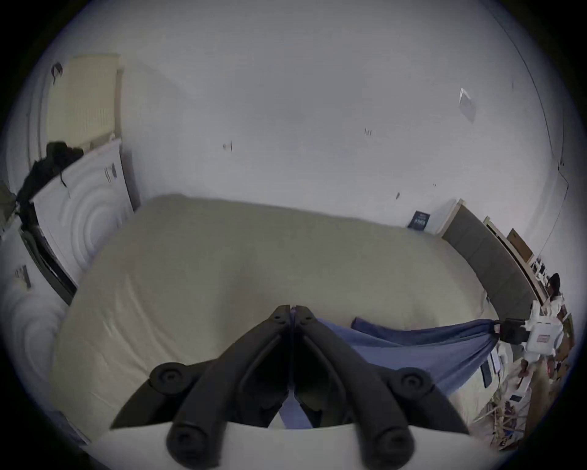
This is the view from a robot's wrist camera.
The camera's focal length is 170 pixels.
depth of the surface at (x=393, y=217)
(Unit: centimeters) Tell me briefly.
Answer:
Estimated at 102.7 centimeters.
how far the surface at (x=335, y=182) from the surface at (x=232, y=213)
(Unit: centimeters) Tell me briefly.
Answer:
Best guess: 54.4 centimeters.
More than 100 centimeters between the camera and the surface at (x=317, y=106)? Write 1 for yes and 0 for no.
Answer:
0
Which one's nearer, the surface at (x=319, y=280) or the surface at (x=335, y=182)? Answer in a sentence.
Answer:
The nearer one is the surface at (x=319, y=280).
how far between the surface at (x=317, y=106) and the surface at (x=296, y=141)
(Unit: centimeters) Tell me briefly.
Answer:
About 19.4 centimeters.
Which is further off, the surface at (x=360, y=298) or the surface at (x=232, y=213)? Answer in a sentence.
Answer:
The surface at (x=232, y=213) is further away.
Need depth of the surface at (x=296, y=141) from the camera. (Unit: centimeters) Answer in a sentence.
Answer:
I'd estimate 73.8 centimeters.
